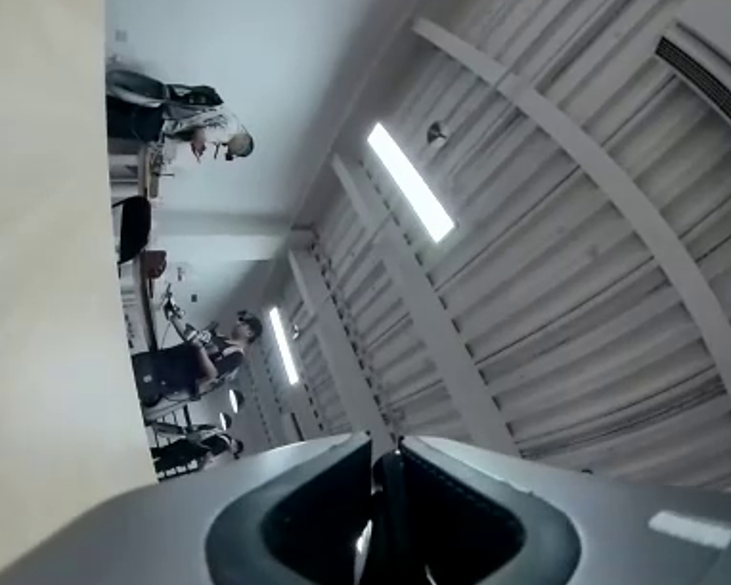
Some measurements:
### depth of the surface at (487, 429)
2.15 m

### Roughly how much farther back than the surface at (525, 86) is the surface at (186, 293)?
2.89 m

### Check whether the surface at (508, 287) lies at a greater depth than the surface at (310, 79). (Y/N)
N

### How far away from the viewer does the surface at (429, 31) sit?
2.17 m

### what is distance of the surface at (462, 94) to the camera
2.28 m

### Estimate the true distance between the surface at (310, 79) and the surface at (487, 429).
3.68 m

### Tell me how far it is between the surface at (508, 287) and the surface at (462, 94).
1.82 m

